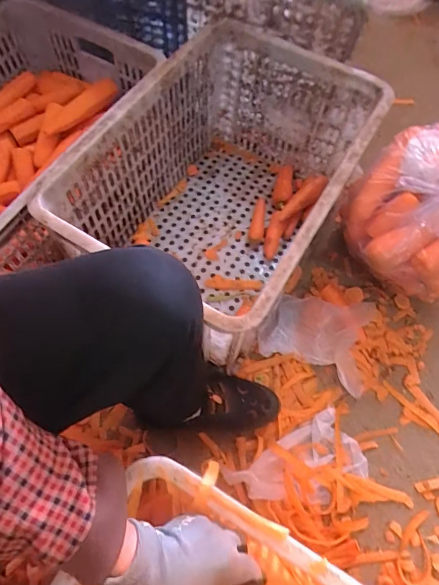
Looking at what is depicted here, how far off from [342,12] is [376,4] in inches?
28.04

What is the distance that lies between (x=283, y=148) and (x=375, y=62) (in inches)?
22.79

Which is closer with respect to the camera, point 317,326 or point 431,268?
point 431,268

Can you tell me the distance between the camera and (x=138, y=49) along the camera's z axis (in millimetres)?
646

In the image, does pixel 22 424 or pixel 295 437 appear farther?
pixel 295 437

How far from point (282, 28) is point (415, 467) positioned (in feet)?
2.56

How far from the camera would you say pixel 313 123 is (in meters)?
0.76

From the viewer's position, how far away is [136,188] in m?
0.72

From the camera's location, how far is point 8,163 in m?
0.71

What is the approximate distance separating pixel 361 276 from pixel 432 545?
47.0 cm

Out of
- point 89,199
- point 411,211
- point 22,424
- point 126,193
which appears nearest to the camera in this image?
point 22,424

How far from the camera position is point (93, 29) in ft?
2.16

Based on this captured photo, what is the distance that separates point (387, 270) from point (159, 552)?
47.5 centimetres

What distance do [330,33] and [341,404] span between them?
64.7 centimetres

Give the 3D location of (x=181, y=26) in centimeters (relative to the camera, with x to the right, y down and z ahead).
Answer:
(-6.9, -48.5, 71.2)

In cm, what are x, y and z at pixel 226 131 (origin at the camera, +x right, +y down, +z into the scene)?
(1.6, -35.4, 85.8)

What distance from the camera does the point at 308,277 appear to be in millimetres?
790

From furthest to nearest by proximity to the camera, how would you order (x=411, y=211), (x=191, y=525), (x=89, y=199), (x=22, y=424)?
(x=89, y=199) > (x=411, y=211) > (x=191, y=525) > (x=22, y=424)

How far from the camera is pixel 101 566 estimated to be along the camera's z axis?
28.5cm

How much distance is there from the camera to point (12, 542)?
0.885 ft

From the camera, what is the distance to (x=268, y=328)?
2.376ft

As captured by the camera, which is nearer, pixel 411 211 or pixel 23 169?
pixel 411 211

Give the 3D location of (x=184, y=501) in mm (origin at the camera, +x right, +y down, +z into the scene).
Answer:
(-35, 207, 386)
